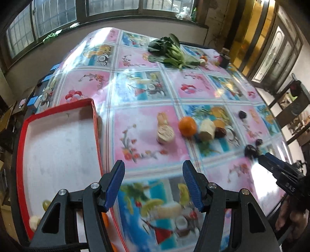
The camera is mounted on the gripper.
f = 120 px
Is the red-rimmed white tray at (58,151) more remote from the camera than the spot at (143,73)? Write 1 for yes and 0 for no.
0

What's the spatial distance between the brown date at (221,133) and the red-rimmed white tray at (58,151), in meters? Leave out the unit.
0.322

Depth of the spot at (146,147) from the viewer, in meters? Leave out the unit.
0.203

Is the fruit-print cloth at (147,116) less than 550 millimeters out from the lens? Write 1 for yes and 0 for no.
1

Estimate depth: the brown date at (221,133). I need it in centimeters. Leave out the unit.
21.4

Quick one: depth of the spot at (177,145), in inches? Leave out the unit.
8.2

